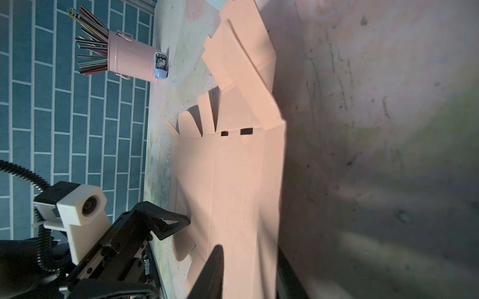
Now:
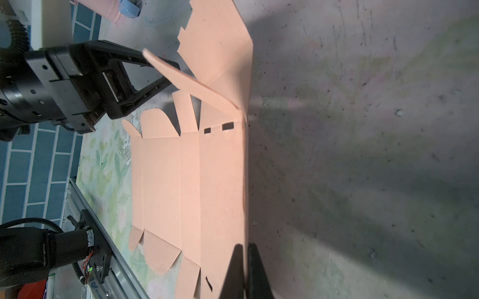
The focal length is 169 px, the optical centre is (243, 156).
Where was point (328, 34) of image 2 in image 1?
[303, 92]
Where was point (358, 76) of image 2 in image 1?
[342, 151]
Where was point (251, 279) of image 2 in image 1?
on the gripper
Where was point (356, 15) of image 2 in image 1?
[331, 68]
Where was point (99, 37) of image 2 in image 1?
[150, 95]
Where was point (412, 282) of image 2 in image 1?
out of view
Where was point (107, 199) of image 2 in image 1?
hidden
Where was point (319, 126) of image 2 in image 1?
[304, 209]
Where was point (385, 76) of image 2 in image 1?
[377, 154]
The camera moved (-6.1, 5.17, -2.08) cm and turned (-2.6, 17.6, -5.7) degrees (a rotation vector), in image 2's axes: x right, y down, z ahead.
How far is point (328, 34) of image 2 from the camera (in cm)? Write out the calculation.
Same point in image 1: (303, 92)
Lens distortion: small, but non-square pixels can throw off triangulation
Estimated depth ≈ 13.8 cm
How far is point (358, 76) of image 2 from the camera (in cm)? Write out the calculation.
Same point in image 1: (342, 151)
Lens distortion: small, but non-square pixels can throw off triangulation
Estimated depth ≈ 12.5 cm
